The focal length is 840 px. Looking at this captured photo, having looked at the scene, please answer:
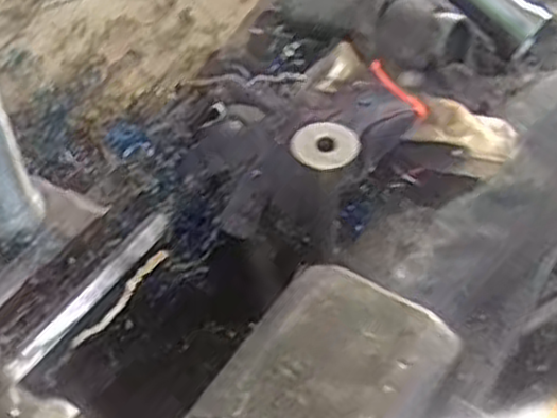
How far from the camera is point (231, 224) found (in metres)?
0.733

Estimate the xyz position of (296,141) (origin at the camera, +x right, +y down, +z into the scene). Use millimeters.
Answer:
(12, -46, 571)

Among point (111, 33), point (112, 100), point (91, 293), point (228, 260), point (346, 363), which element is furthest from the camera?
point (111, 33)

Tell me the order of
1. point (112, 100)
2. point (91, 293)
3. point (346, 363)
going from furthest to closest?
point (112, 100) > point (91, 293) > point (346, 363)

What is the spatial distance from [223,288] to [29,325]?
201mm

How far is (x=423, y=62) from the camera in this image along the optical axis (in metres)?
0.736

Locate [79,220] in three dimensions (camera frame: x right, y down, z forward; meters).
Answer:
(-0.170, 0.009, 0.732)

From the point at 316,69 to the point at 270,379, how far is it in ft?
1.201

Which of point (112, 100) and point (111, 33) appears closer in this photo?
point (112, 100)

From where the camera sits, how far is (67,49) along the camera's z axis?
211.0 centimetres

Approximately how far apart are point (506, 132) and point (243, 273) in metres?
0.276

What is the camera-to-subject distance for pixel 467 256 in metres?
0.742

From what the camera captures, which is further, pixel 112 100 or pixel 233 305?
pixel 112 100

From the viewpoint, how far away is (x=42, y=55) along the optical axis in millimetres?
2099

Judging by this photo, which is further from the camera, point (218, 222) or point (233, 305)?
point (233, 305)

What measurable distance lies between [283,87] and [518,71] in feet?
0.780

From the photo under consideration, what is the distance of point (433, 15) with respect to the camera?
776mm

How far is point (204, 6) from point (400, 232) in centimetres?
164.3

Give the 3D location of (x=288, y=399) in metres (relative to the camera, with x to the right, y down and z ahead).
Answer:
(0.006, 0.111, 0.500)

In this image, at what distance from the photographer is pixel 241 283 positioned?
0.807 m

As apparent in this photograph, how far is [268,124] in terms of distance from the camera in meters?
0.736

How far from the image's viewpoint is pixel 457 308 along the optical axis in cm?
73.8

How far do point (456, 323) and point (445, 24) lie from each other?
0.269 m
